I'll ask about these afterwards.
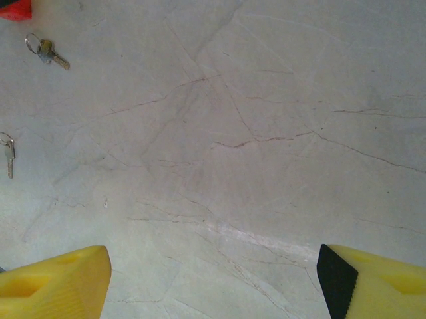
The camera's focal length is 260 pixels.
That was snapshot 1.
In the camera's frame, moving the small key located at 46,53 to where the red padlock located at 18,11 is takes 28mm left, 42mm up and 3mm back.
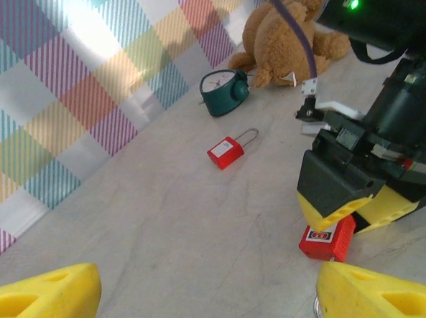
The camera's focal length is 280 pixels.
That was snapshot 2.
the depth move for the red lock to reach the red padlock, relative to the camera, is farther
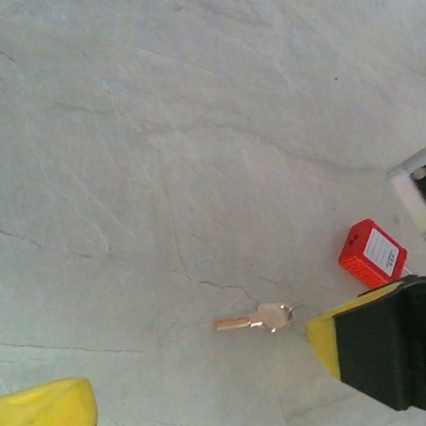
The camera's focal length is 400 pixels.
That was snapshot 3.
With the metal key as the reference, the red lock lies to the right in the picture.
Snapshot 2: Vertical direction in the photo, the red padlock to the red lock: down.
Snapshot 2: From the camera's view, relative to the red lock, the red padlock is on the left.
